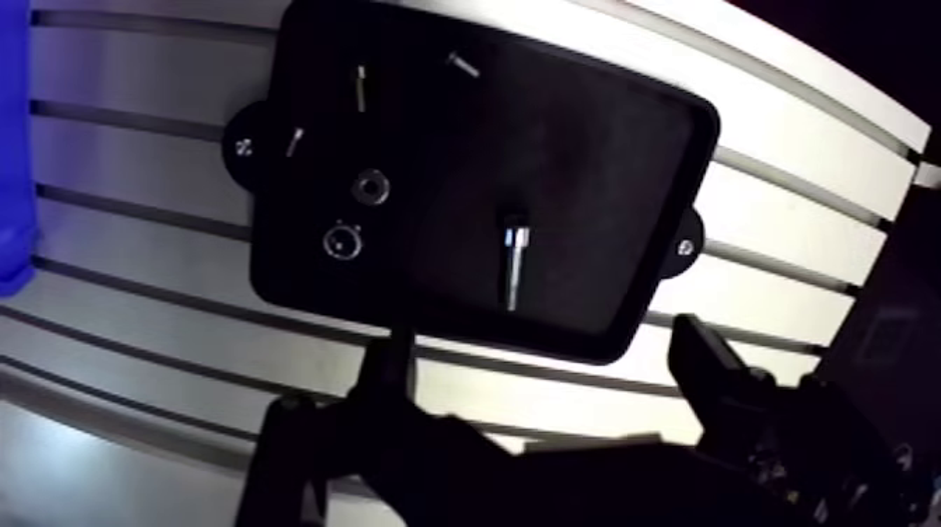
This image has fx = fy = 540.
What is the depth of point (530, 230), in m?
0.257
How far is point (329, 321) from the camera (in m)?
0.288
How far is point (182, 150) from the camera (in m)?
0.239
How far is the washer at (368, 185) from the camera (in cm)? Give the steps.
Actual size ≈ 1.8 cm
Edge pixels: (355, 179), (389, 196)
Apparent size = √((389 - 355)² + (196 - 179)²) = 38 px
Depth = focal length × actual size / apparent size = 540 × 1.8 / 38 = 25.6 cm
